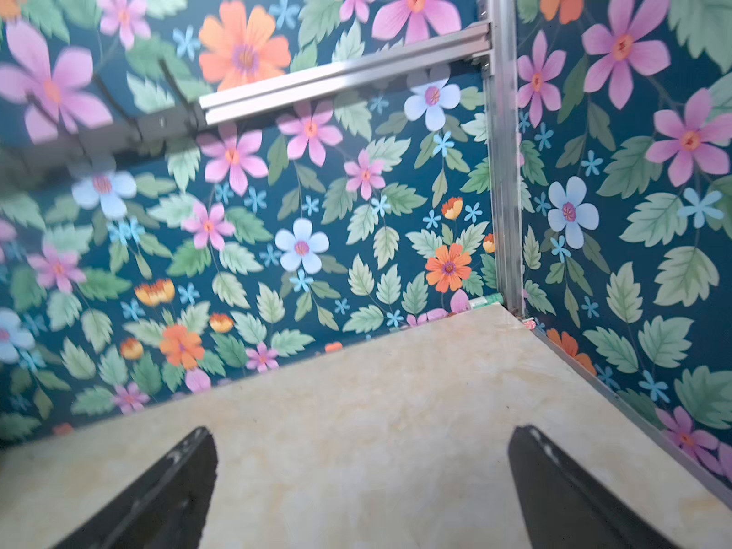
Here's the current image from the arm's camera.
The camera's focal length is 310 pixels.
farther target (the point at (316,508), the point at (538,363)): The point at (538,363)
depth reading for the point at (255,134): 17.3 in
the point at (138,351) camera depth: 20.4 in
